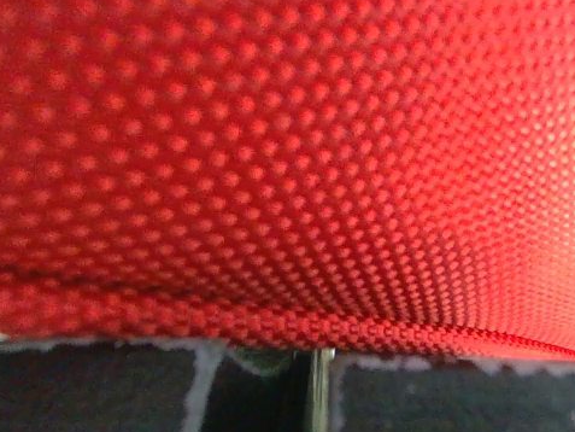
Point (395, 273) appears at a camera distance of 3 inches.
Comparing point (216, 414) with point (361, 237), the object at greater depth is point (361, 237).
Out of point (564, 392) and point (321, 235), closest to the camera is point (564, 392).
Between point (291, 281) and point (426, 366), the one closer to the camera is point (426, 366).
